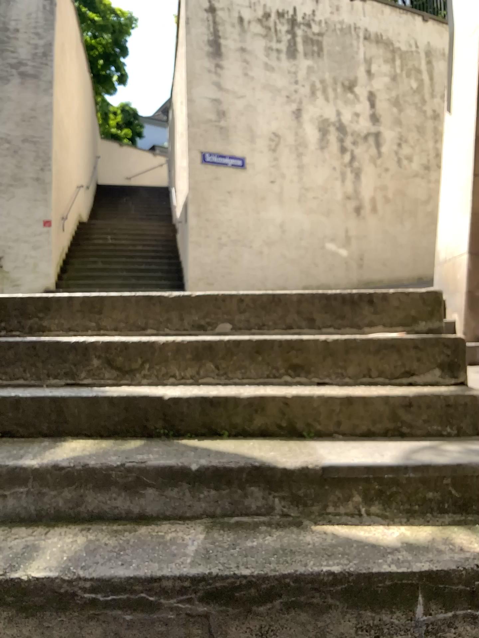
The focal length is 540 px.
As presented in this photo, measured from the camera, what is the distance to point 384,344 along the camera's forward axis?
203 centimetres

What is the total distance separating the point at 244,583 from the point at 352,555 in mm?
257

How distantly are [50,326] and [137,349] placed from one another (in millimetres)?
497

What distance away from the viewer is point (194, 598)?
1.20m

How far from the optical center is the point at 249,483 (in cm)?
149

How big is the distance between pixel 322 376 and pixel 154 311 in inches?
30.6

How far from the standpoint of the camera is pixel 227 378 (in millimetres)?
2033

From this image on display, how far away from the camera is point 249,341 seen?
207 cm

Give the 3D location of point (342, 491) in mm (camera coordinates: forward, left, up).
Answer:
(1485, -279, -479)

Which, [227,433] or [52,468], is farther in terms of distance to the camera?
[227,433]

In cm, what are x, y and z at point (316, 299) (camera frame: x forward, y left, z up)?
(230, -32, 8)

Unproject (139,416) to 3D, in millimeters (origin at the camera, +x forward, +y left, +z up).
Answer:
(1781, 333, -328)

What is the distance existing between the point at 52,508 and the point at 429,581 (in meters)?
0.98

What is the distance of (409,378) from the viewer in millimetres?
2020

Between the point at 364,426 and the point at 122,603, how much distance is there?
2.99 feet

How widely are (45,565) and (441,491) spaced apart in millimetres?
1038

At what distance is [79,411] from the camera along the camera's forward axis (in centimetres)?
178

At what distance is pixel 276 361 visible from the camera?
2053mm

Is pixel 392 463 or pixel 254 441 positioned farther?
pixel 254 441

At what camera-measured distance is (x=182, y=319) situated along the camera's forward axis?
2322 mm

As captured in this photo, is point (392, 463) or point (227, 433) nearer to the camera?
point (392, 463)
